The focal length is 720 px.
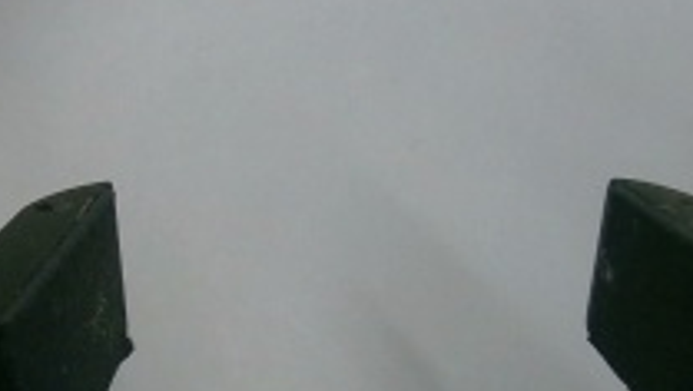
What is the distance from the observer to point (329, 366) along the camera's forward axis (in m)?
0.172

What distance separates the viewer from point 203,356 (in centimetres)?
17.9

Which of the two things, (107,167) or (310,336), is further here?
(107,167)

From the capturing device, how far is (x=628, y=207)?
9.8 cm

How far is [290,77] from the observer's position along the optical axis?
229 mm

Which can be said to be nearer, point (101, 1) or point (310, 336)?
point (310, 336)

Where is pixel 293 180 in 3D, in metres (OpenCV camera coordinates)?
(-0.015, -0.004, 0.206)

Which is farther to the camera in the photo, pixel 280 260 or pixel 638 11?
pixel 638 11

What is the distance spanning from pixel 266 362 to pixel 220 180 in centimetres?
6.0

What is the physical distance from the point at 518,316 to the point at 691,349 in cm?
8.9

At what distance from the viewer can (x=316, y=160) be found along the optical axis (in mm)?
209

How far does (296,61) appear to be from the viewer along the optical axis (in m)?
0.234

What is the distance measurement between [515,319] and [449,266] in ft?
0.070

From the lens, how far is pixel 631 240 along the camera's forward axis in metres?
0.097

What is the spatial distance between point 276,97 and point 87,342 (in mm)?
147

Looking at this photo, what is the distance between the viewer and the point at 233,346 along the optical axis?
7.05 inches

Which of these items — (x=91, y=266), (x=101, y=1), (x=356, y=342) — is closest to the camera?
(x=91, y=266)

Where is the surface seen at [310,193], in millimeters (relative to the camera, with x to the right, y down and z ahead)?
(-10, 0, 202)

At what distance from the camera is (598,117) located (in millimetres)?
204

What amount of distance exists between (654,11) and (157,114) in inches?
6.09

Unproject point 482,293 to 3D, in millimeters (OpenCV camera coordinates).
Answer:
(33, 24, 178)

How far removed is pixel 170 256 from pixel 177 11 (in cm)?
10.3

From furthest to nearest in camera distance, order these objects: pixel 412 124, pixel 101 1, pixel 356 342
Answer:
pixel 101 1 > pixel 412 124 > pixel 356 342
